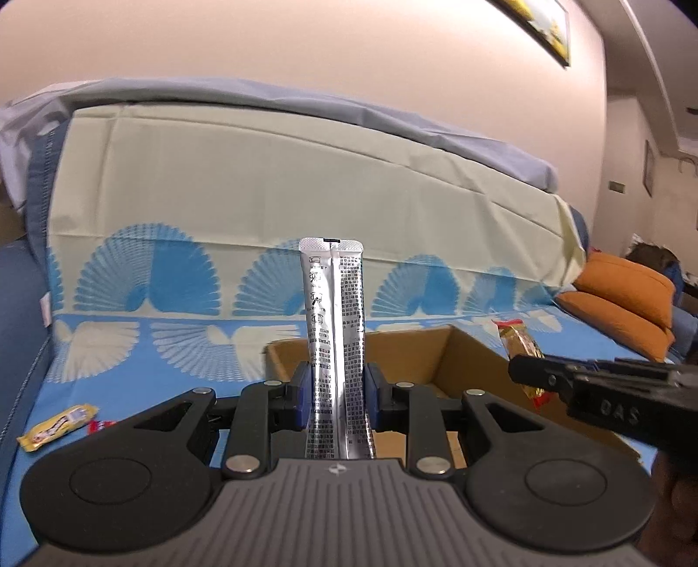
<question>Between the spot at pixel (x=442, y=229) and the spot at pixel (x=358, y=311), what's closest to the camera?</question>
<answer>The spot at pixel (x=358, y=311).</answer>
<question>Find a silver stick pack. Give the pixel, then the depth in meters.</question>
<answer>(x=335, y=332), 0.163 m</answer>
